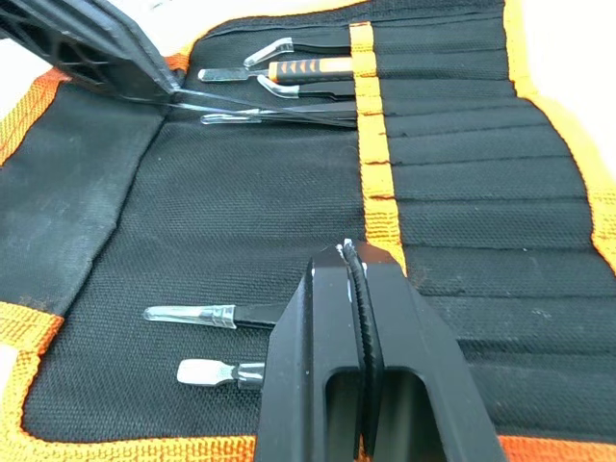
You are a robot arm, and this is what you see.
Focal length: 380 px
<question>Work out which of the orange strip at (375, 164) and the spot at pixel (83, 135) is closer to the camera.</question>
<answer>orange strip at (375, 164)</answer>
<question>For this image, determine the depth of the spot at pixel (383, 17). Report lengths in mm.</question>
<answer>183</answer>
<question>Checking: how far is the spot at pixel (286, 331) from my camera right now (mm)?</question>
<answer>66</answer>
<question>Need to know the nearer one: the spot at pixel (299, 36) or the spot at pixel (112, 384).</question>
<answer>spot at pixel (112, 384)</answer>
